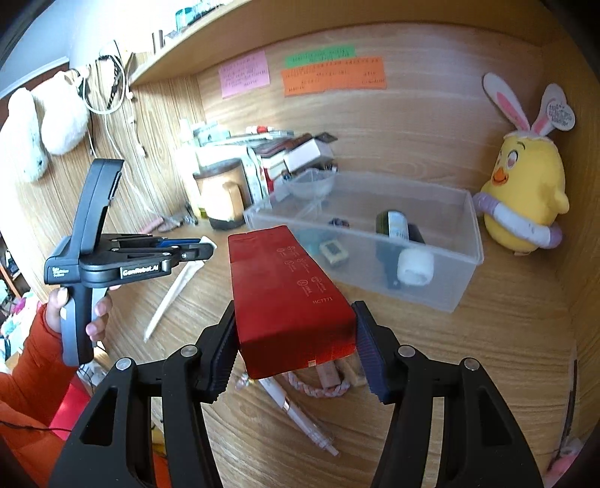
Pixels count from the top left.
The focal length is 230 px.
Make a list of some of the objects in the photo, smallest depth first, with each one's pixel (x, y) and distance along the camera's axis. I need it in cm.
- braided rope bracelet: [339, 390], 15.5 cm
- clear pen: [270, 384], 16.5 cm
- clear plastic bin: [337, 229], 21.3 cm
- green paper note: [335, 52], 30.6 cm
- orange paper note: [359, 73], 31.6 cm
- small white box: [314, 151], 38.4 cm
- pink paper note: [249, 72], 40.3 cm

